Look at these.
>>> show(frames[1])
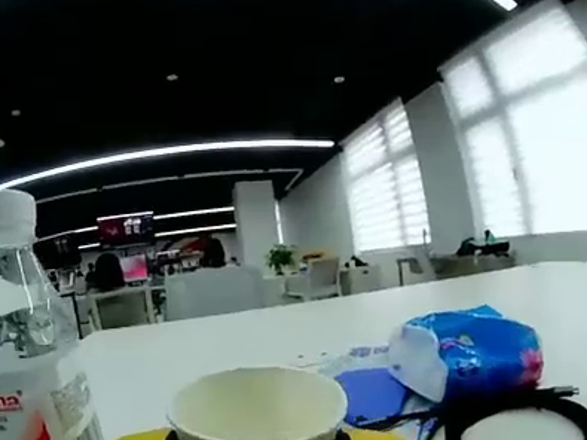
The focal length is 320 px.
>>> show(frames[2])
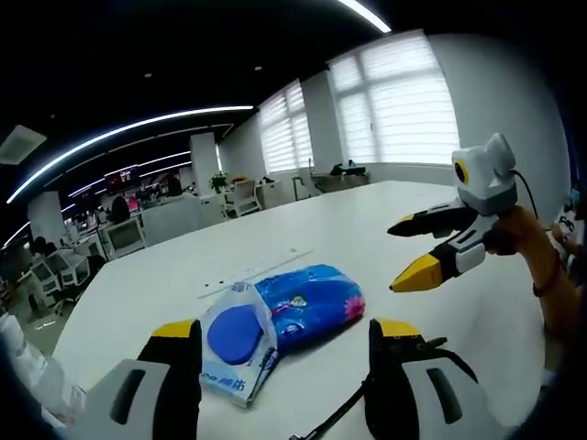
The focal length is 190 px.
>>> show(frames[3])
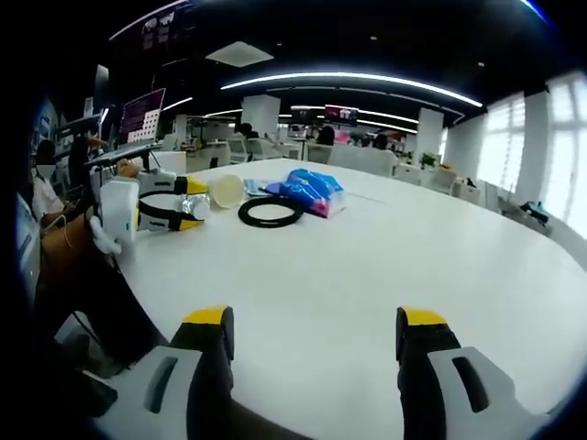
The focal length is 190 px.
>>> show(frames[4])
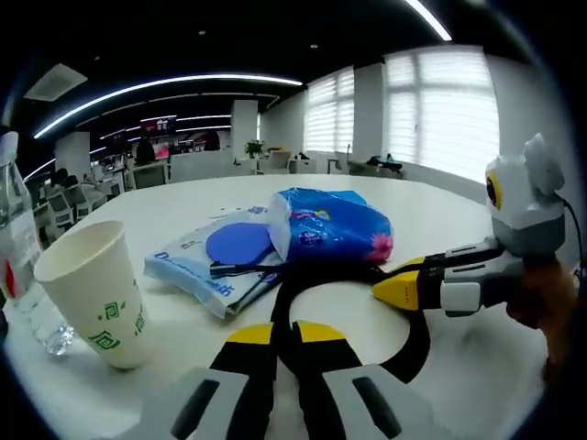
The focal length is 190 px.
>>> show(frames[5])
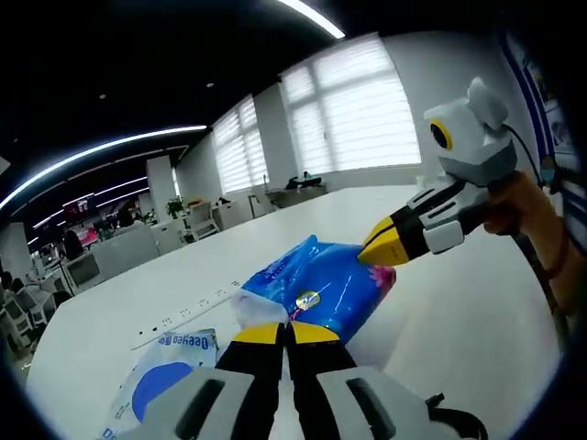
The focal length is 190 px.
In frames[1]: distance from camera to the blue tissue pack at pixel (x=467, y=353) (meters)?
0.21 metres
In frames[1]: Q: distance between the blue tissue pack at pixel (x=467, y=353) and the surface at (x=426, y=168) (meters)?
3.33 metres
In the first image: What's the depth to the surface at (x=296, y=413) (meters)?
0.11 metres
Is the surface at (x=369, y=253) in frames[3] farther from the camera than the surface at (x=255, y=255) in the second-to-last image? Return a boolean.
true
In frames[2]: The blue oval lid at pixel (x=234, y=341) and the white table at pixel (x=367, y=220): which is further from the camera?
the white table
